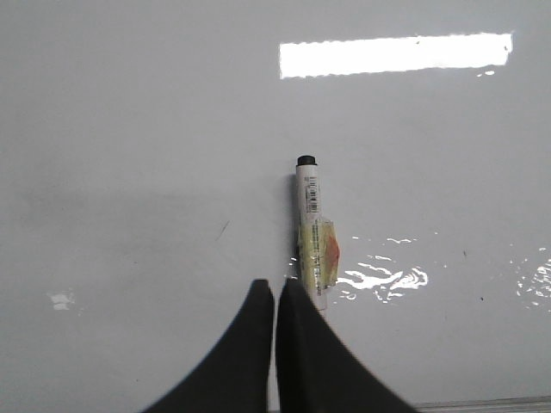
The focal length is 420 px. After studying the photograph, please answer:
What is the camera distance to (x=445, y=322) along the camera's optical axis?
311mm

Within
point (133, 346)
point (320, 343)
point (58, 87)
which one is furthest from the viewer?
point (58, 87)

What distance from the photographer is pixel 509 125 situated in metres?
0.33

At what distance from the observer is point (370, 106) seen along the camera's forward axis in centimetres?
32.9

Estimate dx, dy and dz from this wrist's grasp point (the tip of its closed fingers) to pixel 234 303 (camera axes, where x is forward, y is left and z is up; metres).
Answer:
(0.190, 0.030, -0.049)

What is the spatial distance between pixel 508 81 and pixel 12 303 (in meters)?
0.41

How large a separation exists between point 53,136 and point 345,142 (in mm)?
219

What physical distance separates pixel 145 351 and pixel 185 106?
181 millimetres

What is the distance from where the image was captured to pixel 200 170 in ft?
1.05

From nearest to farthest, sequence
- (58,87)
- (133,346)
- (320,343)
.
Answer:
(320,343)
(133,346)
(58,87)

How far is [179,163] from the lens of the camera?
1.047 ft

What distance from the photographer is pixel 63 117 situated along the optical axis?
1.054ft

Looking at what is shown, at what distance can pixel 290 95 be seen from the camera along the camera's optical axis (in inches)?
12.93

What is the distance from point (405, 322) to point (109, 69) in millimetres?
290

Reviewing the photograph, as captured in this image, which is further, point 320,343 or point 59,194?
point 59,194

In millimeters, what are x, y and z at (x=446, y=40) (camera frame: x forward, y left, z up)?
(339, -135, 117)

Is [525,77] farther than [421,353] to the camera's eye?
Yes

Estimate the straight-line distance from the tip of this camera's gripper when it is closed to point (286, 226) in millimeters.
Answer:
199

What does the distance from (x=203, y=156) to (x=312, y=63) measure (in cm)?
11.1

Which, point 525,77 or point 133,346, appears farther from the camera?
point 525,77

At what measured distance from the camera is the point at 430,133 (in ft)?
1.08

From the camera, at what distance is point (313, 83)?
0.33m

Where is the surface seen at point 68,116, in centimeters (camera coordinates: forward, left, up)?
(32.1, 15.6, 5.5)

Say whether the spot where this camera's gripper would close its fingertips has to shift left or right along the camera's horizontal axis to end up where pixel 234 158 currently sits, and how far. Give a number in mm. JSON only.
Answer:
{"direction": "left", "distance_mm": 31}

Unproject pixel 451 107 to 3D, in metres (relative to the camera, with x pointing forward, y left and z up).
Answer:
(0.332, -0.136, 0.064)

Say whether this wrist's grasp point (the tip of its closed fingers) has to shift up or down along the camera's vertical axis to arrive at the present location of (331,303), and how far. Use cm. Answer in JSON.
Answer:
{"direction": "down", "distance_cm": 5.0}

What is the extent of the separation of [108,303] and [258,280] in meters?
0.23
